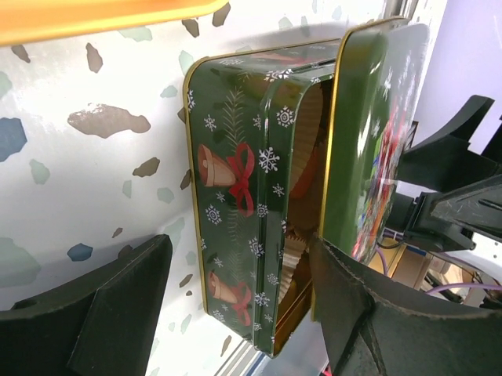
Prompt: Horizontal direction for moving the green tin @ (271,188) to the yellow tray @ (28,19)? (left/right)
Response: left

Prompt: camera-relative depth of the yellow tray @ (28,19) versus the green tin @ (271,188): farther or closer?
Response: closer

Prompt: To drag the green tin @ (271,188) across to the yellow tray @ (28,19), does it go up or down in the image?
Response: up

